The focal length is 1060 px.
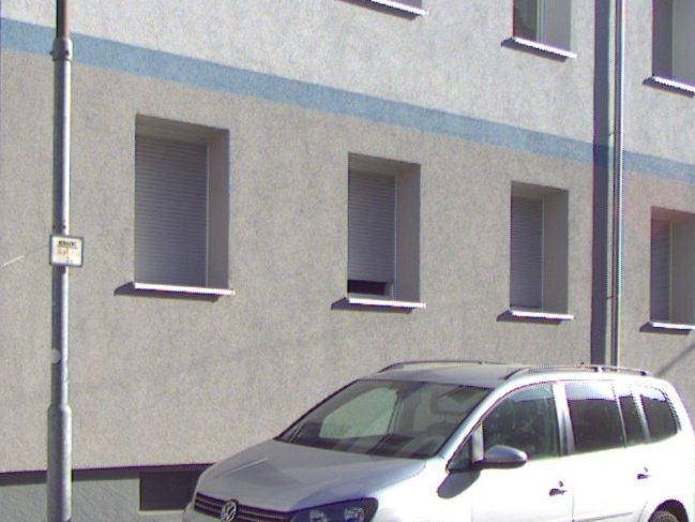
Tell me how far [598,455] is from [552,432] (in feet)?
1.21

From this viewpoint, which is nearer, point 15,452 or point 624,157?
point 15,452

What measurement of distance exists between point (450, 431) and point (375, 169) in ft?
17.6

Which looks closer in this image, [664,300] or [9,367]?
[9,367]

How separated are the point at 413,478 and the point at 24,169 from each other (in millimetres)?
4266

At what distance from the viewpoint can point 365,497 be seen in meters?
6.25

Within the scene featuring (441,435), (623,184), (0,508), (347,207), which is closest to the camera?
(441,435)

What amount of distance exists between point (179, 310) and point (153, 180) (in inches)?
48.9

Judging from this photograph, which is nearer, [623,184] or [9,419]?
[9,419]

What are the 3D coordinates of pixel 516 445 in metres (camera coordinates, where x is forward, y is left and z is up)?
(6.77, -1.02, -1.11)

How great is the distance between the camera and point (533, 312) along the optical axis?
42.4 ft

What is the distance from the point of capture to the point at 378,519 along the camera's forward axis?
6.19 metres

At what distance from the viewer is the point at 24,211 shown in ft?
28.2

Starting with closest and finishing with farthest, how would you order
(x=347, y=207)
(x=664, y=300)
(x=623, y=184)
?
(x=347, y=207) → (x=623, y=184) → (x=664, y=300)

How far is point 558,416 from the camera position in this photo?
753 centimetres

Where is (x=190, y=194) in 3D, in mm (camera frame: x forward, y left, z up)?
(10178, 1520, 612)

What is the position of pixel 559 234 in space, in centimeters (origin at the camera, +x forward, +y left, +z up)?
(1359, -250, 28)

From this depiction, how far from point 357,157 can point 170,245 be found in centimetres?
256

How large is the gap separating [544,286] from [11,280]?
7.29 meters

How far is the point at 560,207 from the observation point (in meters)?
13.6

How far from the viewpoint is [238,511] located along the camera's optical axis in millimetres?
6387

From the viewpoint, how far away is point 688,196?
1507 centimetres

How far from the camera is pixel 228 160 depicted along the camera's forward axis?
33.3ft
